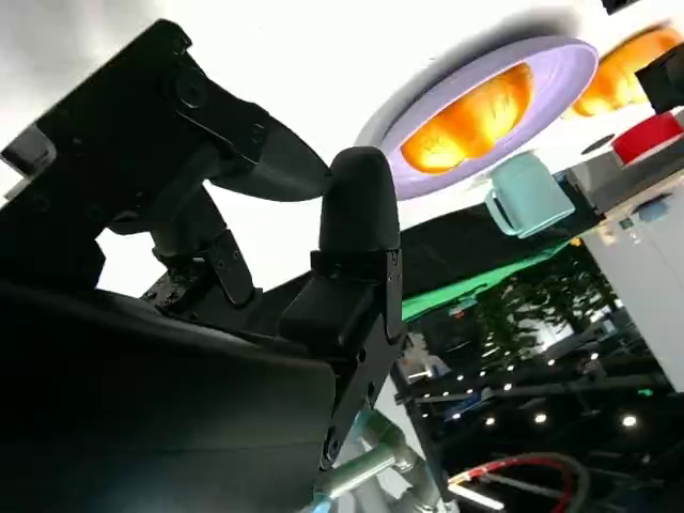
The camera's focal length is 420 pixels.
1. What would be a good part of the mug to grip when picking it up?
its handle
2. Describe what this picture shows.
A black robot gripper is over a white surface near a purple dish with a shiny orange item on it, with a pale blue-green mug and a window-like view of lights and greenery beyond.
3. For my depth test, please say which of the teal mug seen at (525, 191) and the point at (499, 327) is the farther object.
point at (499, 327)
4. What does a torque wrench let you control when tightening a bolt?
how much turning force is applied
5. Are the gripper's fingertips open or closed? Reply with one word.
Closed
